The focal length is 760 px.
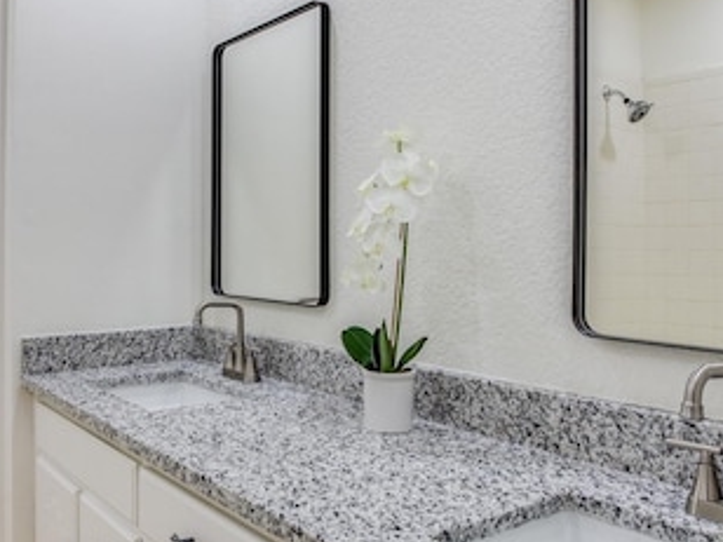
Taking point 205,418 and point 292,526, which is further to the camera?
point 205,418

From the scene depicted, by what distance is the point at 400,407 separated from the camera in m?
1.50

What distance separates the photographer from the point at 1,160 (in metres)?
2.03

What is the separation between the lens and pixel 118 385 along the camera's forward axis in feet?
6.60

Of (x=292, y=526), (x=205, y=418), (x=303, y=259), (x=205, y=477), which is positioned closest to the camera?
(x=292, y=526)

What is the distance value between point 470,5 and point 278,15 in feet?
2.31

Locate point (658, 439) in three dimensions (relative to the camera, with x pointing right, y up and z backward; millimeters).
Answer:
(449, -257, -1226)

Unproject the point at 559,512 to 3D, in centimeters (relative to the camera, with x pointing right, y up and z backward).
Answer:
(29, -35, -117)

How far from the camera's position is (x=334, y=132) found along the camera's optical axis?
6.22 ft

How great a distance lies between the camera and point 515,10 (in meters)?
1.45

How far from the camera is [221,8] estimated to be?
2.27m

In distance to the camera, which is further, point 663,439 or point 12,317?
point 12,317

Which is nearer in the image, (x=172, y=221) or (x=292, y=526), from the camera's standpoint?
(x=292, y=526)

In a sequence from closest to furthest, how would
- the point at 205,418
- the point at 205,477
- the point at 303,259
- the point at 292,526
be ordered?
the point at 292,526 < the point at 205,477 < the point at 205,418 < the point at 303,259

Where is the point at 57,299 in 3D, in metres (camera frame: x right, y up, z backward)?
(-0.86, -0.08, -2.09)

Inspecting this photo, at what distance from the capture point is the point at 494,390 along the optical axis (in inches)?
57.9

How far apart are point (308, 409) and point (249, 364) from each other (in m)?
0.34

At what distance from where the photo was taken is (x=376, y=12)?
176 centimetres

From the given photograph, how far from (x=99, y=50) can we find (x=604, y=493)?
1763 mm

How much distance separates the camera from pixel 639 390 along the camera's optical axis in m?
1.28

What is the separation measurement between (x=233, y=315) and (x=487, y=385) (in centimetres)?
98

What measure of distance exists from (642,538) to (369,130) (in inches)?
41.4

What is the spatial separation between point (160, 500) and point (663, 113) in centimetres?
108
